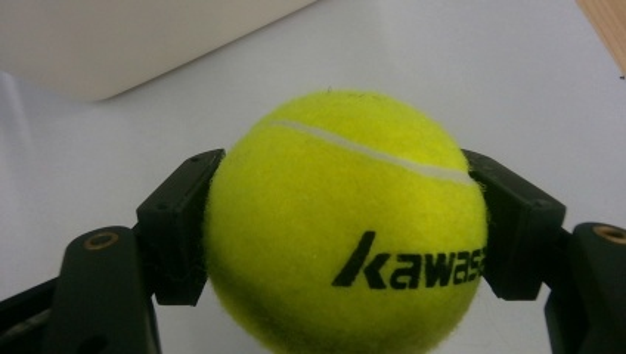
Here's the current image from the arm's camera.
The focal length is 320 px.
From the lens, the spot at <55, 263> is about 0.213 metres away.
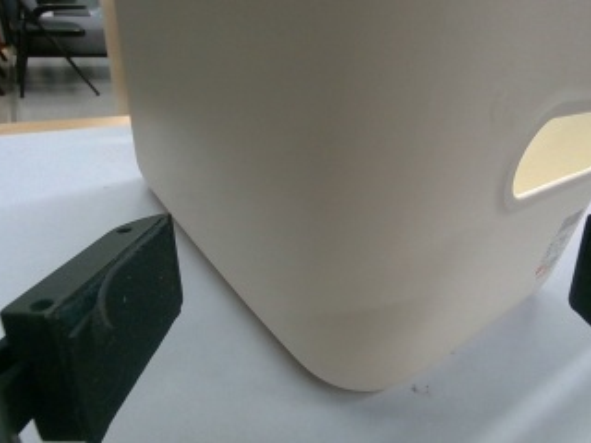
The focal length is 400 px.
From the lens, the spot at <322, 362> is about 0.159 metres away.
